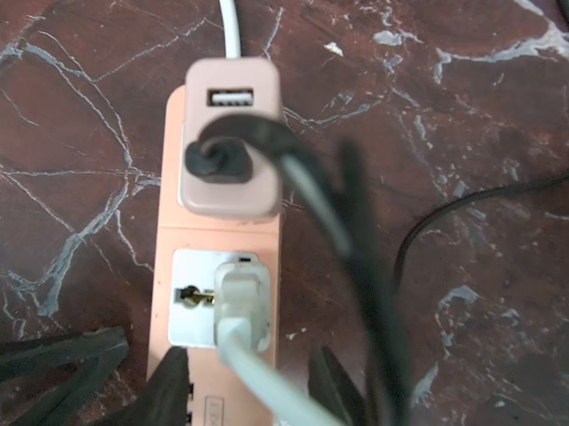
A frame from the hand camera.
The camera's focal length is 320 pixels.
Ignoring sideways offset, the power strip at (231, 421) is ahead of the fingertips along the gripper's pointing direction by 0.6 cm.
The sideways and vertical offset from the gripper's axis to the power strip at (231, 421) is 0.7 cm left and 3.9 cm down.
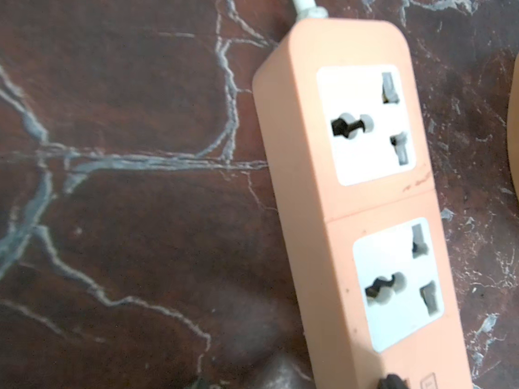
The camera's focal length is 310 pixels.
Ignoring sideways offset, the power strip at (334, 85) is ahead of the fingertips along the gripper's pointing direction by 3.8 cm.
The sideways and vertical offset from the gripper's axis to the power strip is 1.3 cm right and 7.8 cm up.
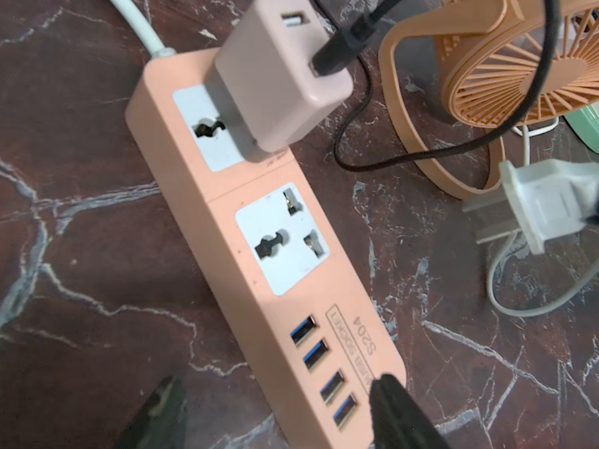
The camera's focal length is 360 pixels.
Ignoring sideways offset, the power strip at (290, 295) is ahead of the fingertips along the gripper's pointing direction by 4.2 cm.
The sideways and vertical offset from the gripper's axis to the plug at (283, 99) is 0.3 cm right and 5.8 cm up.
